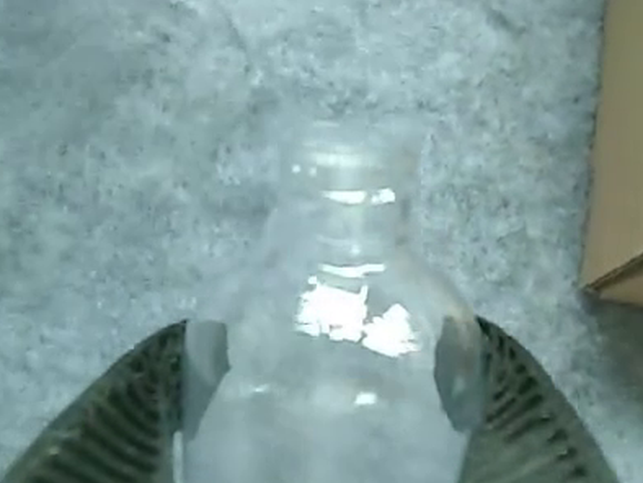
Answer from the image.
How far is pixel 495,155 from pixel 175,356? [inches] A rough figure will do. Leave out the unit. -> 4
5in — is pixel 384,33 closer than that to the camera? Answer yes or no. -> no
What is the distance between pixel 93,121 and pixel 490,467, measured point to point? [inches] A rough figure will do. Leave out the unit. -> 5
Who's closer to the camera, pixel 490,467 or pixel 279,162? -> pixel 490,467
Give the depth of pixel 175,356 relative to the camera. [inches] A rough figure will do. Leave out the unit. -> 4
